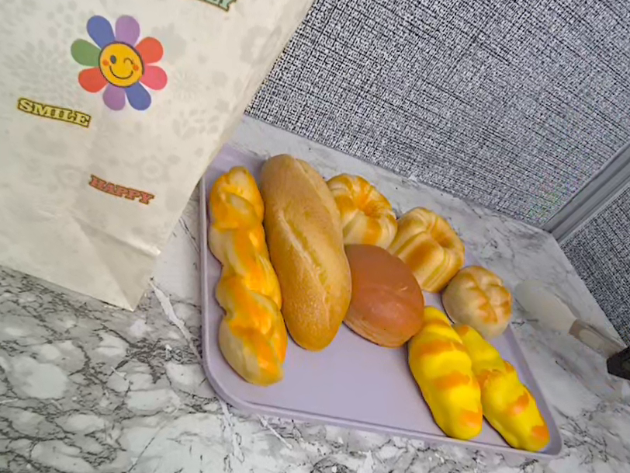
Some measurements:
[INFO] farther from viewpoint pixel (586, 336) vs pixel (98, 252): pixel (586, 336)
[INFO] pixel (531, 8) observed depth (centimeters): 67.7
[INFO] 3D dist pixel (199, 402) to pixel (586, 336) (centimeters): 58.5
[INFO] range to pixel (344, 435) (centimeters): 37.7
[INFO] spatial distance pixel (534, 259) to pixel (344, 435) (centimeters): 54.6
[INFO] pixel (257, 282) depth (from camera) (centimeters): 38.5
